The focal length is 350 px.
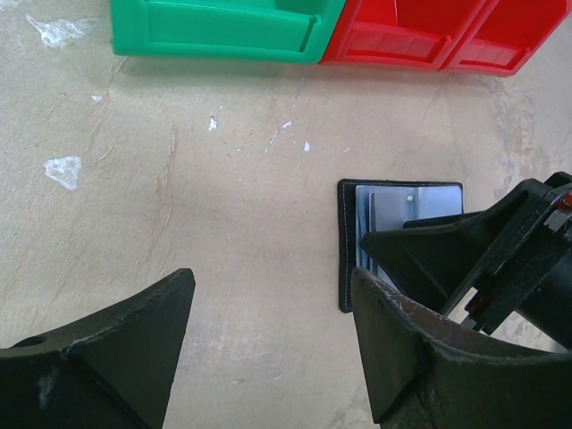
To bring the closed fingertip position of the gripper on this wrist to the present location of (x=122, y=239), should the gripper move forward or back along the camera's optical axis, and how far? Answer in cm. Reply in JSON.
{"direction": "forward", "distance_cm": 4.3}

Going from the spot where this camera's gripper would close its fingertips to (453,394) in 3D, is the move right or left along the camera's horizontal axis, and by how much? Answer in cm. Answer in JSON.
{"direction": "right", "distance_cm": 3.7}

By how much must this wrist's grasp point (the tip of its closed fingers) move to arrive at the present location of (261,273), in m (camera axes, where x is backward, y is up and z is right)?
(-0.089, -0.014, -0.012)

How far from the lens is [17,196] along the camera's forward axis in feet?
0.547

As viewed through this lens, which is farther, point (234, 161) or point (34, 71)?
point (234, 161)

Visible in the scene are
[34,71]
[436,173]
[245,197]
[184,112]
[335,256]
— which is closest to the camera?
[34,71]

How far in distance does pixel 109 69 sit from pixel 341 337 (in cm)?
24.1

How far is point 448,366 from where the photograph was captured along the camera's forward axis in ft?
0.204

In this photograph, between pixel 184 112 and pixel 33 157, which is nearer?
pixel 33 157

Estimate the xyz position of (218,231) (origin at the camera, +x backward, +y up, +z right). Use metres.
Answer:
(-0.220, -0.009, -0.046)

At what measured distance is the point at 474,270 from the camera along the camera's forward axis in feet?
0.615

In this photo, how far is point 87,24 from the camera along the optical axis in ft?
0.587

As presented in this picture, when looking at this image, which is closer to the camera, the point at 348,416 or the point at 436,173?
the point at 348,416

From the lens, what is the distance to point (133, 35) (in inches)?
6.33

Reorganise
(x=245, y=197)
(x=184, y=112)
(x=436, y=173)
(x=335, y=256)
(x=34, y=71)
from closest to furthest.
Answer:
(x=34, y=71) → (x=184, y=112) → (x=245, y=197) → (x=335, y=256) → (x=436, y=173)

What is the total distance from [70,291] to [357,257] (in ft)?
0.625

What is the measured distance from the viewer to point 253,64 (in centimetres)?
22.9

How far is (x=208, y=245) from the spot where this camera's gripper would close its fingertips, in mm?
82

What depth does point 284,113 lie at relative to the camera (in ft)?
0.795

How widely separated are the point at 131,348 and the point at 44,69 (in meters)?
0.158

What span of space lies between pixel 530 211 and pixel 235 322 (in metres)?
0.180

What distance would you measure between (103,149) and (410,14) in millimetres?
252

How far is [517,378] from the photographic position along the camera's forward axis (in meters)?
0.047

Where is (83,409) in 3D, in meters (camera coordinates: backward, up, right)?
(-0.067, -0.037, -0.040)

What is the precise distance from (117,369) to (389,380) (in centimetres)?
7.0

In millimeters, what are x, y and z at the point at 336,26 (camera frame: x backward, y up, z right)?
(-206, 114, 27)

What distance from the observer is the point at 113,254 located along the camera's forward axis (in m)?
0.189
